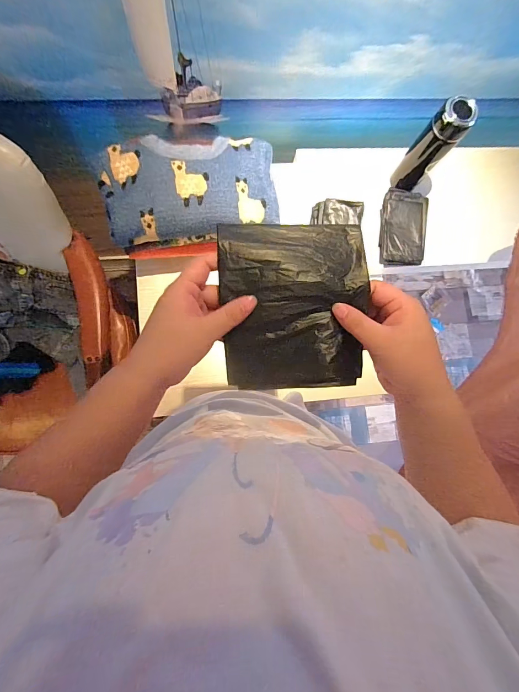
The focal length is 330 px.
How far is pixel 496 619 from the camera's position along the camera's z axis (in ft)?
0.607

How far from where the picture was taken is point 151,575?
0.185 m

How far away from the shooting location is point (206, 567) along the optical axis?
0.193 m

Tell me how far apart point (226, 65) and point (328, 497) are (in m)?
0.757

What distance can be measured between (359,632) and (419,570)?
0.057m

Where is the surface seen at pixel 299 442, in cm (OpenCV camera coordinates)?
(3.4, 8.3, 28.4)

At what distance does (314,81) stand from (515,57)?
0.386 meters

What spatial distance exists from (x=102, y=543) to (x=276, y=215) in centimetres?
63.5

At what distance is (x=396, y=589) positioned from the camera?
0.191 metres

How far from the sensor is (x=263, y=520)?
21.8 centimetres

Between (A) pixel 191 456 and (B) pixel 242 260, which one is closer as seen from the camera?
(A) pixel 191 456

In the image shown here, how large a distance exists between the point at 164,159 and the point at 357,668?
718 mm

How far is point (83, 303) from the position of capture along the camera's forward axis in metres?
0.783

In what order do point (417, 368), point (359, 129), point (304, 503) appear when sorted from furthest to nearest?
1. point (359, 129)
2. point (417, 368)
3. point (304, 503)

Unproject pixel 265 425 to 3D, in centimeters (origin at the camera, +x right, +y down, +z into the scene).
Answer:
(0.6, 8.2, 33.7)

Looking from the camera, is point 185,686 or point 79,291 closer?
point 185,686

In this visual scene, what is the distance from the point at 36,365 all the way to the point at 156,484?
0.874 metres

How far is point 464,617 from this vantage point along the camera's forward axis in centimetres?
18.5

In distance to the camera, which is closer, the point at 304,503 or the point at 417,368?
the point at 304,503

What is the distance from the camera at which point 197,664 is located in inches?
6.23

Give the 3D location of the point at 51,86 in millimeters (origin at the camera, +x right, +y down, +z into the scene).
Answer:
(-397, -495, 660)

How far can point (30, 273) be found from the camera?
2.718ft

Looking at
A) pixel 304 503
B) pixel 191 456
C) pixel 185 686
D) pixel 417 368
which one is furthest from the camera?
pixel 417 368
